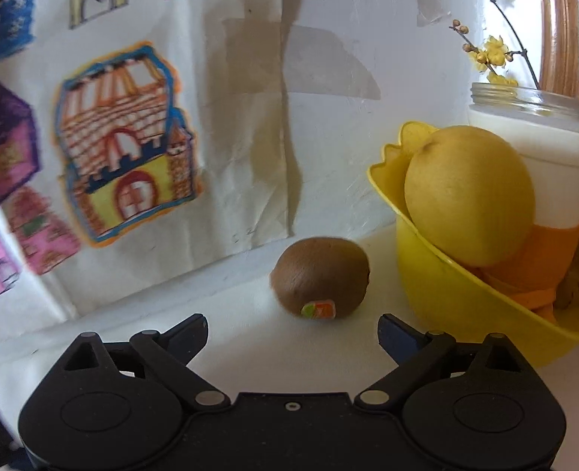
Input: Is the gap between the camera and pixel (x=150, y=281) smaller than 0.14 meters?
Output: no
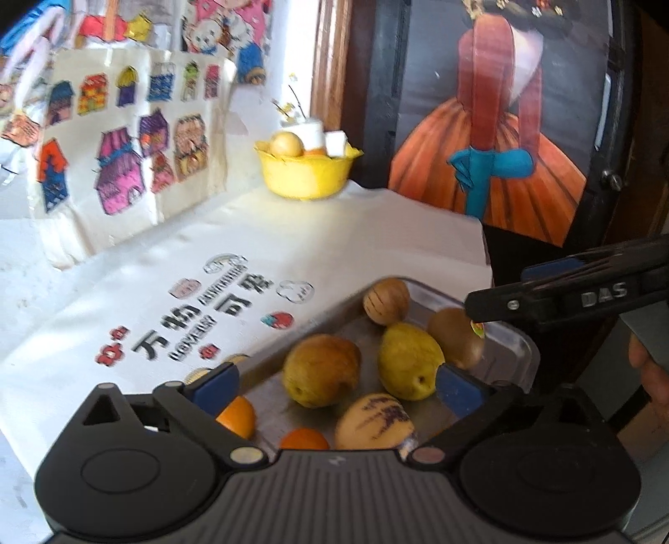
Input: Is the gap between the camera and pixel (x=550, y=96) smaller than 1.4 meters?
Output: yes
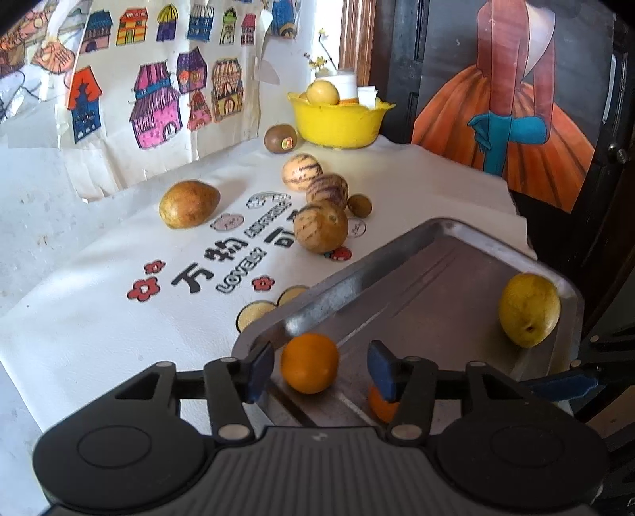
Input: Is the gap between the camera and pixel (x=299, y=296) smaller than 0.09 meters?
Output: no
